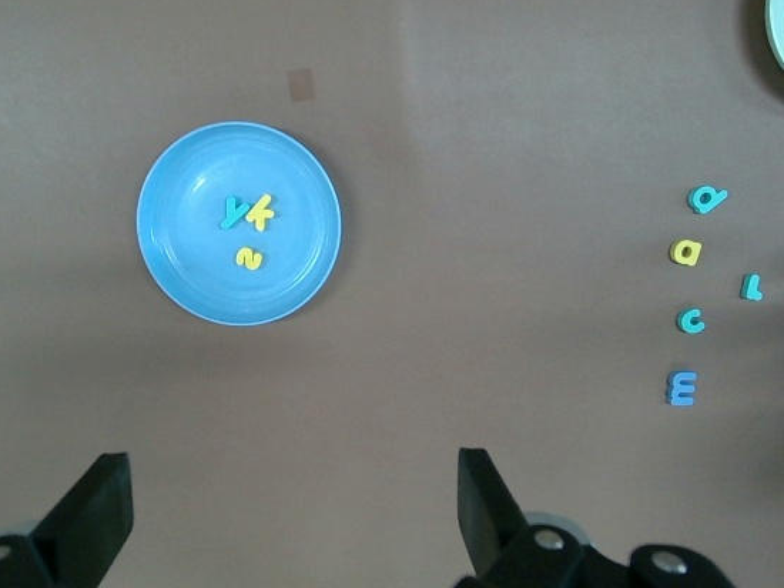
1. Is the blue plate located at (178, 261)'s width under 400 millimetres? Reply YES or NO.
YES
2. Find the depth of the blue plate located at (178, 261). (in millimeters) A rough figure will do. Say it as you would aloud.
five hundred fifty-three millimetres
